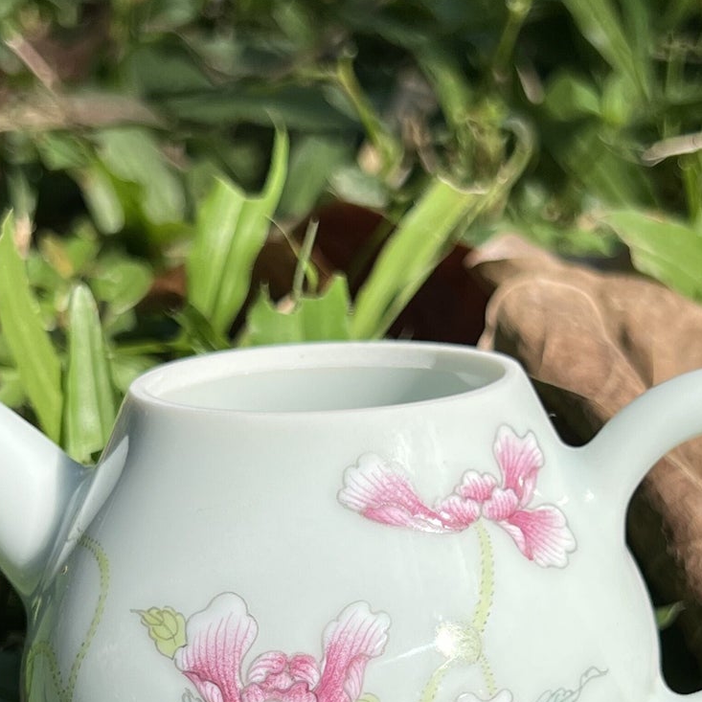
distance from the ceramic teapot at x=368, y=608 to the teapot rim opening at x=317, y=374 ... 61 millimeters
the ceramic teapot at x=368, y=608 z distance from camera ... 305 millimeters
direct distance point x=600, y=627–point x=595, y=376 ... 84 millimeters
true distance point x=266, y=256 to point x=656, y=247 ... 74 millimeters
the teapot rim opening camera distance ... 353 millimeters
point x=266, y=256 depth estimate ... 460 millimeters
lens-to-point x=656, y=247 distance ... 448 millimeters
point x=600, y=627 range from camera ... 320 millimeters
